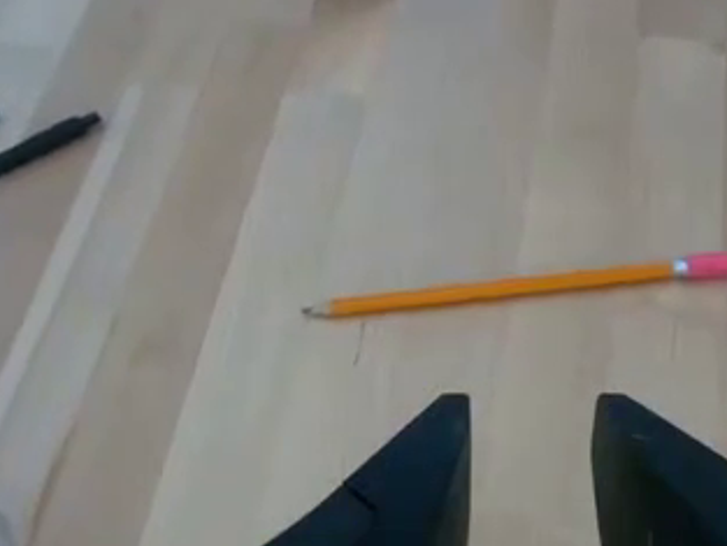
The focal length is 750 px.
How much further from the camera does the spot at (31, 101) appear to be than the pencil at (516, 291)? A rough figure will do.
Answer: Around 5 inches
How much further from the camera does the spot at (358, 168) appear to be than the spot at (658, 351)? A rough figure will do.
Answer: Around 3 inches
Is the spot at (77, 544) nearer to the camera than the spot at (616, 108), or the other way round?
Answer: The spot at (77, 544)
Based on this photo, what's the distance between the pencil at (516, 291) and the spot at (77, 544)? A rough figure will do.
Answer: Around 9 inches
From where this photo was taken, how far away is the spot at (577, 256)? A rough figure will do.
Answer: Around 14 inches
